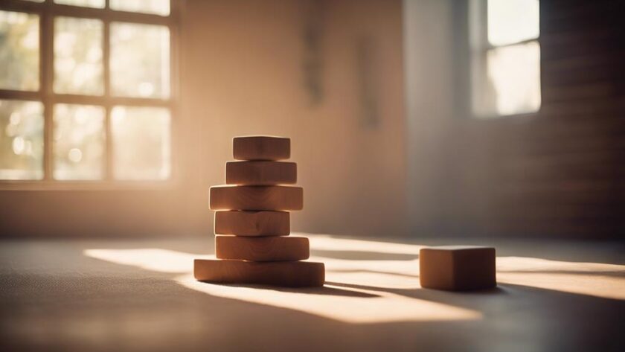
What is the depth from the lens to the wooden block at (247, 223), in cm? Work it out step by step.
Edge pixels: (213, 223), (290, 223)
Physical size parallel to the image plane ≈ 37.7 cm
Apparent size = 290 - 213 = 77 px
Focal length ≈ 750 px
Distance from the camera = focal length · physical size / apparent size = 750 · 37.7 / 77 = 367.2 cm
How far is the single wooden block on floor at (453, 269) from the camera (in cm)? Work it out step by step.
Edge pixels: (418, 269), (496, 269)
Physical size parallel to the image plane ≈ 35.0 cm
Apparent size = 496 - 418 = 78 px
Distance from the camera = focal length · physical size / apparent size = 750 · 35.0 / 78 = 336.5 cm
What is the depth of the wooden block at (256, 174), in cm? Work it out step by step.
Edge pixels: (225, 173), (297, 173)
Physical size parallel to the image plane ≈ 35.9 cm
Apparent size = 297 - 225 = 72 px
Distance from the camera = focal length · physical size / apparent size = 750 · 35.9 / 72 = 374.0 cm
